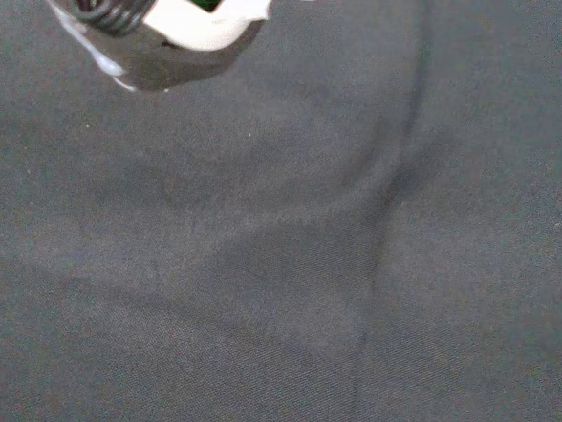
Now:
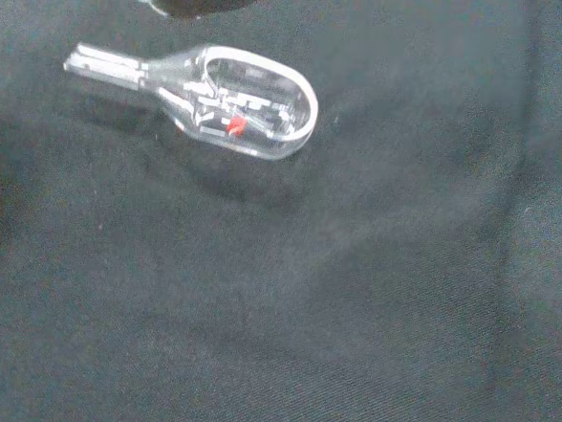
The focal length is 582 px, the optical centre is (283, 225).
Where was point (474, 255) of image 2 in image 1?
[357, 238]
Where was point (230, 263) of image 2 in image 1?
[149, 238]
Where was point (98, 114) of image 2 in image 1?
[35, 104]
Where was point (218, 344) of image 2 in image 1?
[134, 306]
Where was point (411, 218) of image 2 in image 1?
[307, 206]
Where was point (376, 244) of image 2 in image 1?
[276, 227]
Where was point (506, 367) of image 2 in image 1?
[375, 329]
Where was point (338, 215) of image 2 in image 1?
[246, 202]
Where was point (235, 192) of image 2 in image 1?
[156, 178]
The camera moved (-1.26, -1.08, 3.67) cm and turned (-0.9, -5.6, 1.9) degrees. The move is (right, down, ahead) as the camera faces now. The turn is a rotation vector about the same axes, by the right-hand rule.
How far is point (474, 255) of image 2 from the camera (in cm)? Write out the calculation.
Match in image 1: (357, 238)
Lens distortion: small
With the camera's turn undone = (357, 238) rotated by (0.9, 5.6, -1.9) degrees = (416, 226)
Parallax in x = 416 - 474 = -58 px
Pixels from centre = 416 - 283 = 133 px
Depth = (focal length · move right - pixels from centre · move ahead) / parallax = (582 · (-1.26) - 133 · 3.67) / (-58) = (-733.32 - 488.11) / (-58) = -1221.43 / (-58) = 21.1 cm
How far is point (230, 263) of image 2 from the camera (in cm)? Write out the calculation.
Match in image 1: (149, 238)
Lens distortion: small
With the camera's turn undone = (149, 238) rotated by (0.9, 5.6, -1.9) degrees = (208, 232)
Parallax in y = 232 - 263 = -31 px
Pixels from centre = 232 - 225 = 7 px
Depth = (focal length · move down - pixels from centre · move ahead) / parallax = (582 · (-1.08) - 7 · 3.67) / (-31) = (-628.56 - 25.69) / (-31) = -654.25 / (-31) = 21.1 cm
